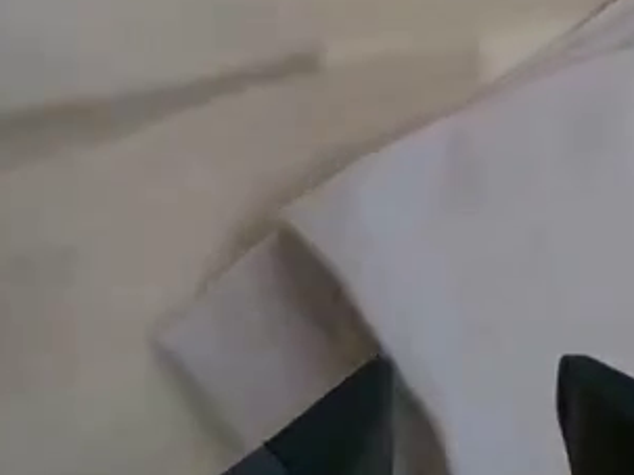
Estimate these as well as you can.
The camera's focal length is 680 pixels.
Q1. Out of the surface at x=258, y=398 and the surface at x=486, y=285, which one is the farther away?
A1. the surface at x=486, y=285

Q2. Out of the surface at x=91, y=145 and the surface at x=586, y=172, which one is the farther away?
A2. the surface at x=586, y=172

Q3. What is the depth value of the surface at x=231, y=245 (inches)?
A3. about 5.7 inches

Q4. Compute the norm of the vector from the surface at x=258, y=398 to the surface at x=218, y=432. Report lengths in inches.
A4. about 0.4 inches

